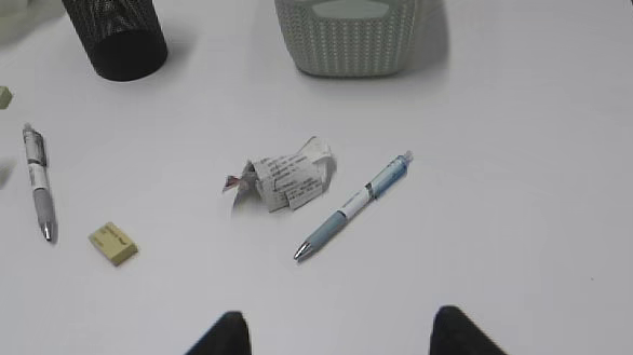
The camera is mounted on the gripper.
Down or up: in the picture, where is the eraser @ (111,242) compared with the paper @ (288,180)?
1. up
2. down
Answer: 2
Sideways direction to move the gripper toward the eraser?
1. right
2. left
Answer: 2
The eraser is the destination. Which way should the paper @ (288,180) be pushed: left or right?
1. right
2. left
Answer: 2
